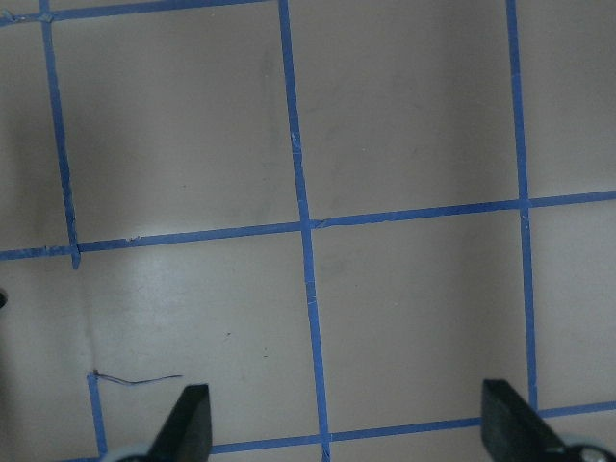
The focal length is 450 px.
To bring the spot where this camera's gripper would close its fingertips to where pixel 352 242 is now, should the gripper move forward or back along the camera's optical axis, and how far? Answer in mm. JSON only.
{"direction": "forward", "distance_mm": 323}

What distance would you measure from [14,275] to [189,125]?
246 mm

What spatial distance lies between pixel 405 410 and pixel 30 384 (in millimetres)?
415

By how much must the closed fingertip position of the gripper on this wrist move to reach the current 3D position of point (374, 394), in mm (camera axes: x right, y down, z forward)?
(61, 124, 340)

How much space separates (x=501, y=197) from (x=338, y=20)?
10.05 inches

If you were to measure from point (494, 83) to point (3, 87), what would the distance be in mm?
511

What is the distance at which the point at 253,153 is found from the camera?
0.472m

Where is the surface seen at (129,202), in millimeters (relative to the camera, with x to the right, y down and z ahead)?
(-191, -30, 473)

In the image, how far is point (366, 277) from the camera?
48.8 centimetres

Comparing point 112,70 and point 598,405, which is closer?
point 112,70

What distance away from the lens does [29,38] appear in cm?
45.4

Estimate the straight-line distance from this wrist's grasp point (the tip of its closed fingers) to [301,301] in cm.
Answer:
32.9

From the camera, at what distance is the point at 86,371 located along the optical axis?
0.488m

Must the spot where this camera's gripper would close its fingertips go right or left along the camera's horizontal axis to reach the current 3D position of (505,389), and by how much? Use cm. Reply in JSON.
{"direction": "right", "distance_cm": 4.8}

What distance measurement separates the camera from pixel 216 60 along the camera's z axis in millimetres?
462

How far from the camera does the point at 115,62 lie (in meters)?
0.459

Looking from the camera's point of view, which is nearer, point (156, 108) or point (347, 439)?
point (156, 108)

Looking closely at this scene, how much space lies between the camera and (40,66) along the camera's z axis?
0.457 meters

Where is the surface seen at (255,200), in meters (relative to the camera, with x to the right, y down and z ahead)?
(-0.058, -0.032, 0.476)

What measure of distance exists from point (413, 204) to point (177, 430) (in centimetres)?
40.2

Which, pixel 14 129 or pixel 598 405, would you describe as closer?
pixel 14 129

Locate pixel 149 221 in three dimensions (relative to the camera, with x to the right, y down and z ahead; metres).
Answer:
(-0.170, -0.010, 0.475)

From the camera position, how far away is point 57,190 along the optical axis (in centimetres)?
46.9

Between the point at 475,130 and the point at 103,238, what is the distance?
0.412 m

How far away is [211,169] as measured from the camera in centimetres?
47.2
